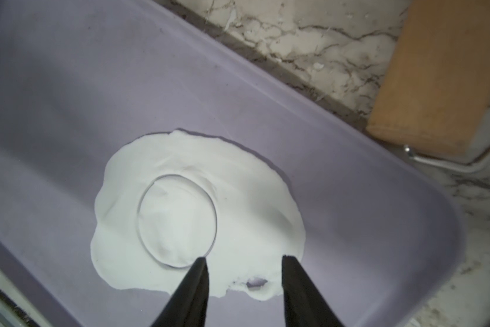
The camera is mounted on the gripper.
compared to the wooden roller, the dough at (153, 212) is more to the left in this shot.
Vertical direction in the photo, the dough to the wooden roller: up.
the wooden roller is the destination; in depth from the camera, the dough goes closer
